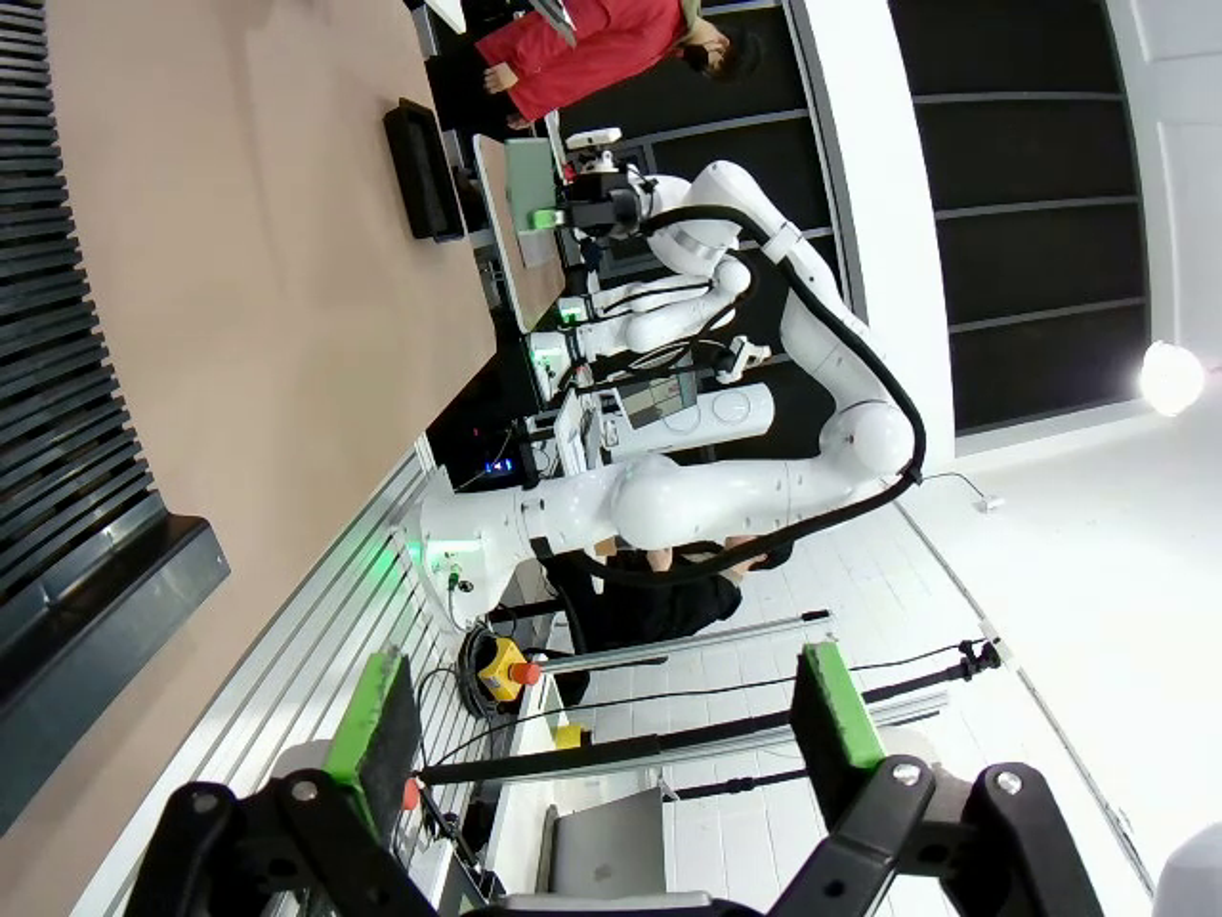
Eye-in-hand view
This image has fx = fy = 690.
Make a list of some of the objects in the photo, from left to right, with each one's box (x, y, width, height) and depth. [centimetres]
- black slatted metal rack: [0, 0, 227, 831], 22.4 cm
- black rectangular tray: [384, 99, 80, 144], 77.0 cm
- round white lamp: [1138, 340, 69, 76], 228.2 cm

